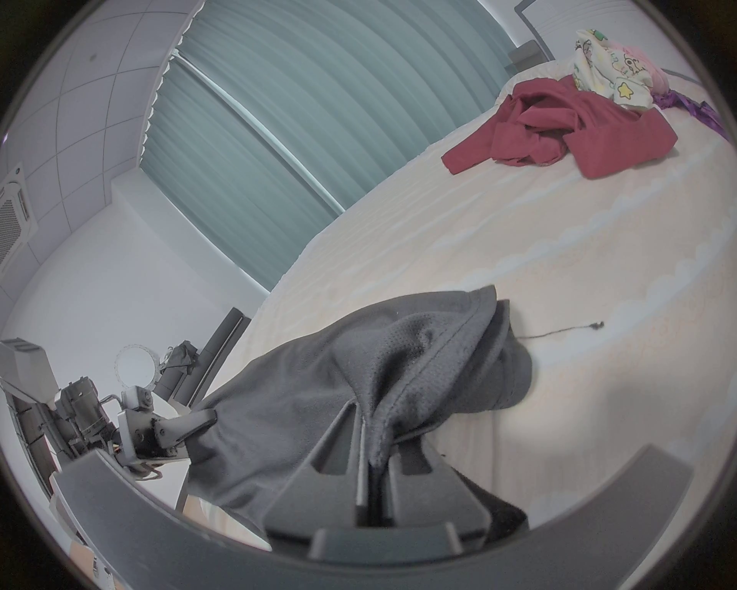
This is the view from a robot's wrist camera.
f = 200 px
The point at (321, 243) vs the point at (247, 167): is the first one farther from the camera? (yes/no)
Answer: No
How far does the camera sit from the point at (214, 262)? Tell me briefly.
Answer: It's 1.98 meters away.
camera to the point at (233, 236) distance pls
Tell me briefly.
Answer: I'd estimate 1.91 meters.
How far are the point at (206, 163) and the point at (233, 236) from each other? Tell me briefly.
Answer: That's roughly 0.82 meters.
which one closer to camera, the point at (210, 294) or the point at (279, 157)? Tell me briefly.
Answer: The point at (279, 157) is closer to the camera.
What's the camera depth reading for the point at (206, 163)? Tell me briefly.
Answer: About 1.35 meters.
